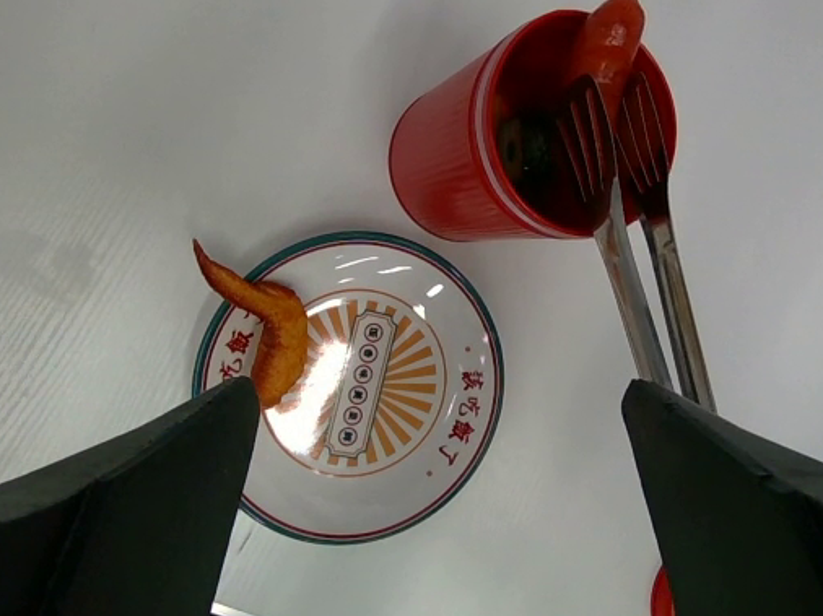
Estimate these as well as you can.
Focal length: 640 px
In the camera image, does the red sausage fail to be on the gripper's right?
Answer: no
Is the red sausage inside a full-height crop that spans from the image's left edge to the gripper?
Answer: no
